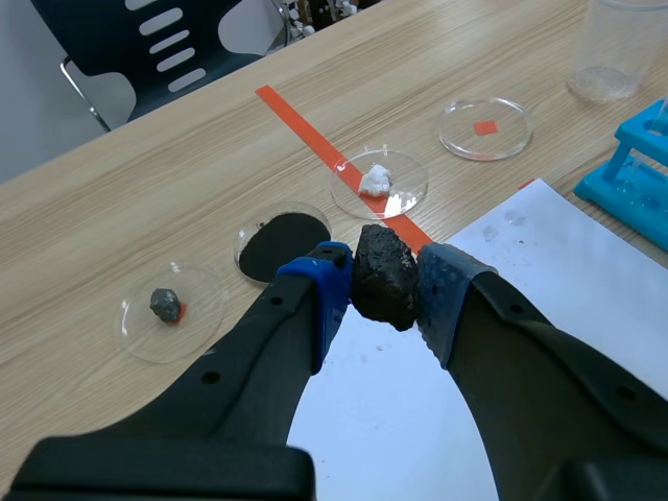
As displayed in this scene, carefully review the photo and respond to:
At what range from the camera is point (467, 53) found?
48.2 cm

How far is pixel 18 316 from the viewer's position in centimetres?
34.7

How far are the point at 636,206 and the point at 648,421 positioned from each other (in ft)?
1.026

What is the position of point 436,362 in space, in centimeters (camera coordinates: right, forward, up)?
(6.7, 27.8, -7.1)

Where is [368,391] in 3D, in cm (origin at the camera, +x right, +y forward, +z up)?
(2.1, 27.4, -9.0)

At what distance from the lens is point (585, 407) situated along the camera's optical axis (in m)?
0.072

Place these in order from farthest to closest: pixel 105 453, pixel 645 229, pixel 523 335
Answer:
pixel 645 229, pixel 523 335, pixel 105 453

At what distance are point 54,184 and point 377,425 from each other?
419mm

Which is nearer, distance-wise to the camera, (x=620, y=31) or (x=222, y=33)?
(x=620, y=31)

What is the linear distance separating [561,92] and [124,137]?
481 mm

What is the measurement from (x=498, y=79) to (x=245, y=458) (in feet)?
1.605

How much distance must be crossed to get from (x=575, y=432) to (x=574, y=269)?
268mm

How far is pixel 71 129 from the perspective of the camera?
903 mm

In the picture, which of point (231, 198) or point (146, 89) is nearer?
point (231, 198)

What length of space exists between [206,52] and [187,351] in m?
0.942

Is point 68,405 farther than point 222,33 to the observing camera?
No

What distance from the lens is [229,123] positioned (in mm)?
461

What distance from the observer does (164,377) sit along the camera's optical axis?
29.9cm

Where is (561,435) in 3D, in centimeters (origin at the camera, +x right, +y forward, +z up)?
(4.3, 7.8, -3.4)

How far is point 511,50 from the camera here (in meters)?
0.474

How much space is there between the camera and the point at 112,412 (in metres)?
0.289

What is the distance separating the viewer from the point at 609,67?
38.3 cm

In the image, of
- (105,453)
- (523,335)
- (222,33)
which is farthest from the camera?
(222,33)
